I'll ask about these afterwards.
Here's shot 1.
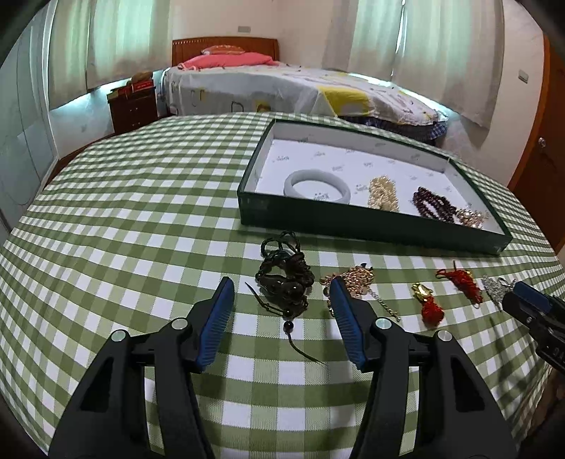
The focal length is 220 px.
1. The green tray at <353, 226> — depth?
6.8 in.
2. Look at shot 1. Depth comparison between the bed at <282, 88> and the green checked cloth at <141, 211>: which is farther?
That's the bed.
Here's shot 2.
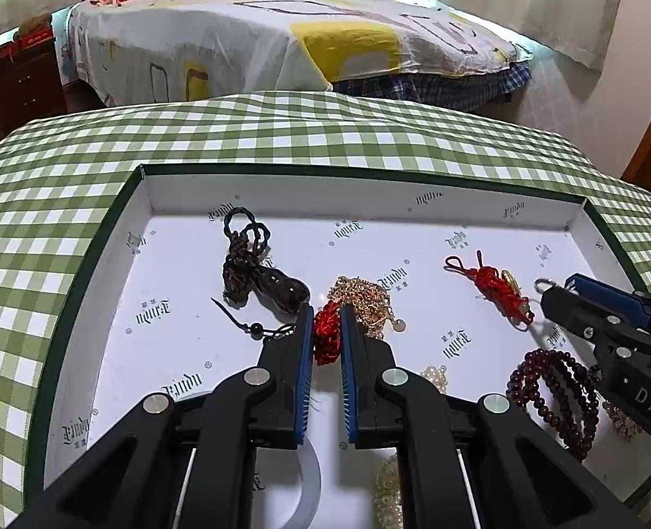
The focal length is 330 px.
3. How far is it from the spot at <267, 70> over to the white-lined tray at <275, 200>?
They're about 10.7 in apart.
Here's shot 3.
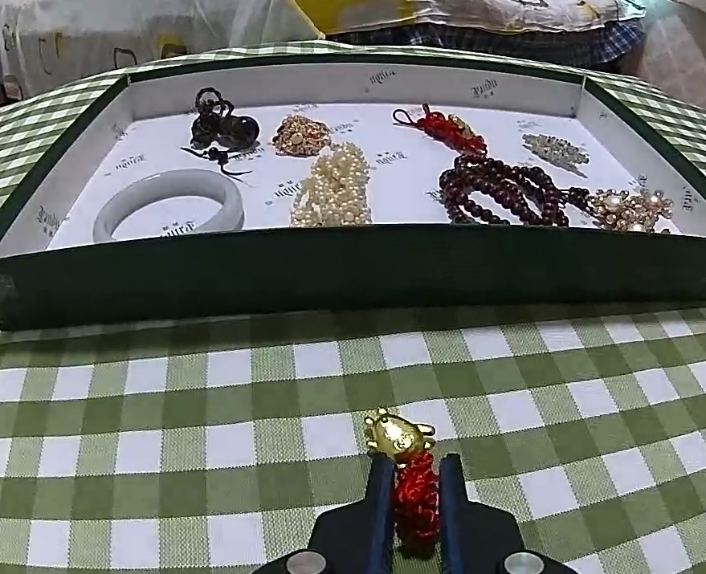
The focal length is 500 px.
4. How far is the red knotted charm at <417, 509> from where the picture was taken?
It's about 4.3 in away.
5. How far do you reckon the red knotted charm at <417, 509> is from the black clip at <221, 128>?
Best guess: 9.3 in.
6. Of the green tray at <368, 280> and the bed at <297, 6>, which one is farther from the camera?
The bed, I'd say.
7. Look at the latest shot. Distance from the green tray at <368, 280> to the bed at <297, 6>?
Estimated: 18.3 in.
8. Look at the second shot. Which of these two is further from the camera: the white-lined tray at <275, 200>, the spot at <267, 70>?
My answer is the spot at <267, 70>.
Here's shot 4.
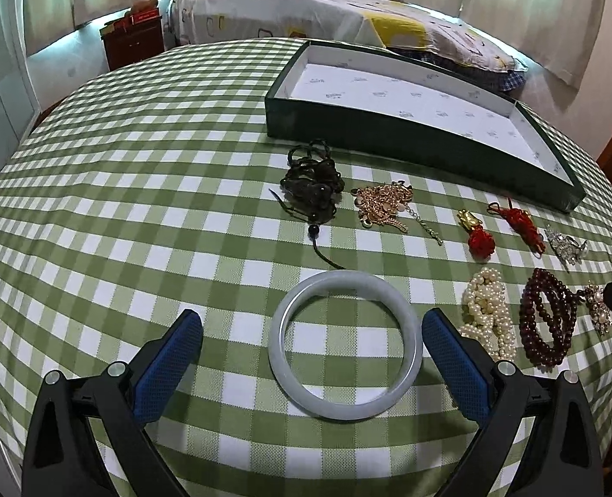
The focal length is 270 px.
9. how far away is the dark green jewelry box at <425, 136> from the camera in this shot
Approximately 6.6 in.
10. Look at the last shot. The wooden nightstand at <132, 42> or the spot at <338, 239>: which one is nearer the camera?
Going with the spot at <338, 239>.
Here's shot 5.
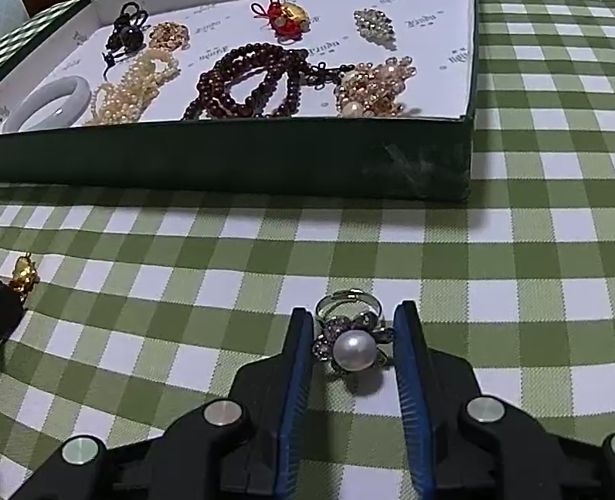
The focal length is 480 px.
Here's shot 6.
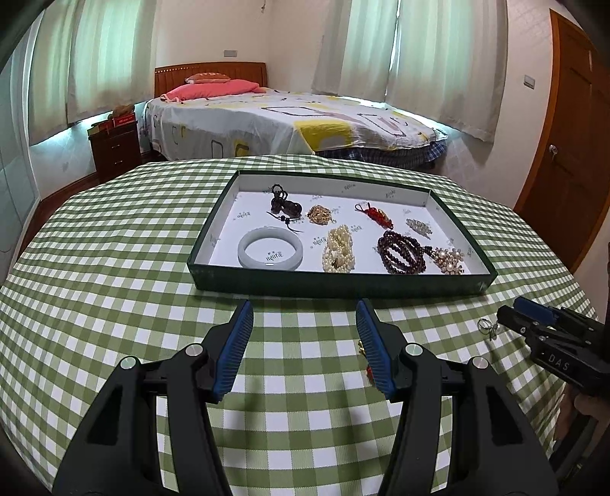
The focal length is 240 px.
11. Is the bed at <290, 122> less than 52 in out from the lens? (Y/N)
Y
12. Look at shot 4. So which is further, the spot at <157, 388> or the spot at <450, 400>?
The spot at <450, 400> sits farther back.
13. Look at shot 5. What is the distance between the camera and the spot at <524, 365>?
About 4.5 in.
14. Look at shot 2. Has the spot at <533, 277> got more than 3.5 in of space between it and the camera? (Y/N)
Y
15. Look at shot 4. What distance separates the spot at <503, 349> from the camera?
About 4.3 in.
